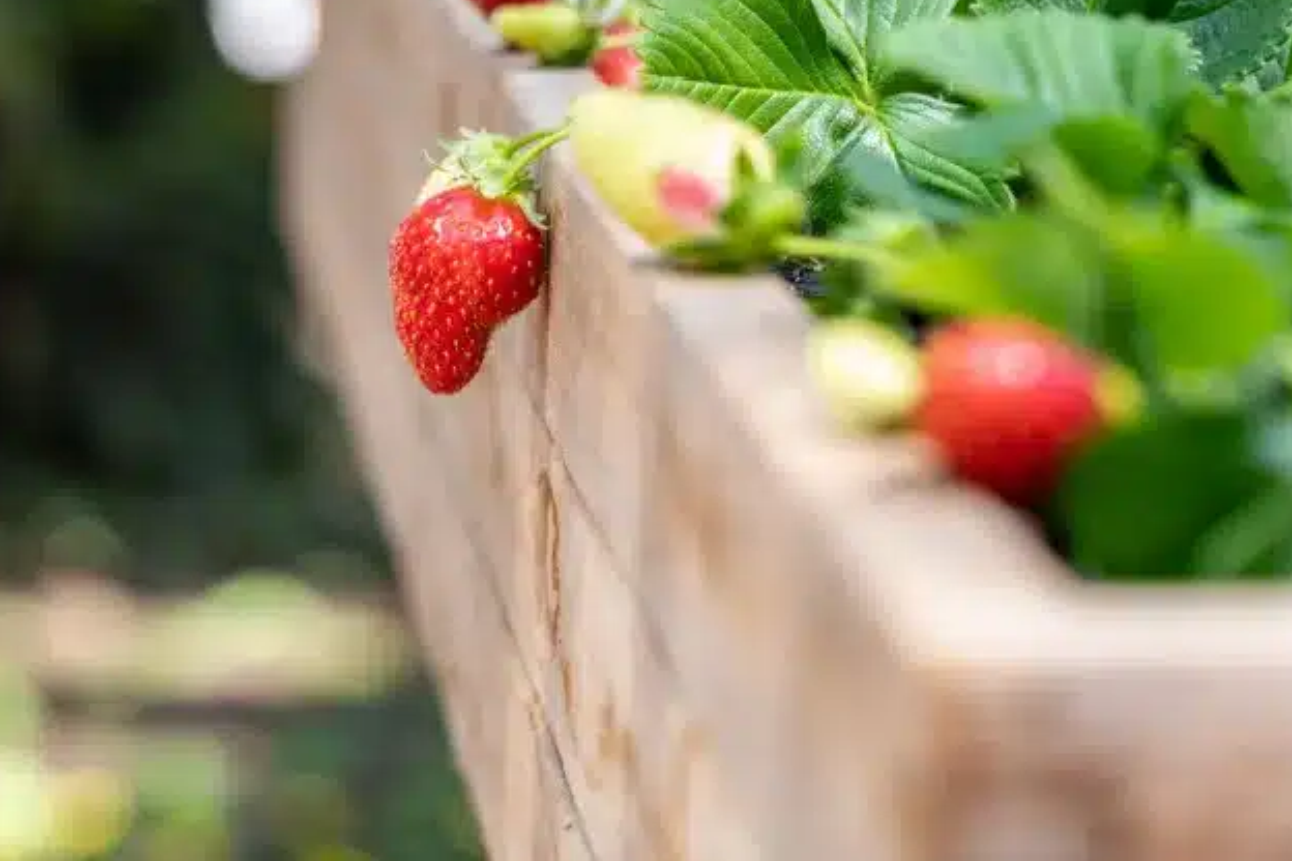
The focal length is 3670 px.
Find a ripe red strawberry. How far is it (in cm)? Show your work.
Position in the image: (464, 259)
Edge pixels: (429, 390), (500, 137)
Apparent size = √((500 − 429)² + (390 − 137)²) = 263 px
Physical size ≈ 4.3 cm
Distance = focal length × physical size / apparent size = 3670 × 4.3 / 263 = 60.0 cm
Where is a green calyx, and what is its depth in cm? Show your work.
Position in the image: (493, 168)
Edge pixels: (429, 174), (568, 133)
Apparent size = √((568 − 429)² + (174 − 133)²) = 145 px
Physical size ≈ 2.4 cm
Distance = focal length × physical size / apparent size = 3670 × 2.4 / 145 = 60.7 cm
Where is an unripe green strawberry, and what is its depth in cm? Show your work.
Position in the image: (661, 160)
Edge pixels: (570, 131), (767, 176)
Apparent size = √((767 − 570)² + (176 − 131)²) = 202 px
Physical size ≈ 3.0 cm
Distance = focal length × physical size / apparent size = 3670 × 3.0 / 202 = 54.5 cm
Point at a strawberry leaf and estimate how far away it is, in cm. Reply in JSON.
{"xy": [789, 79], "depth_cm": 57.6}
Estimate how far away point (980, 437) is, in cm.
44.5
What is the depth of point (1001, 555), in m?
0.427
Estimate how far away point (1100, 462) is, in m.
0.437
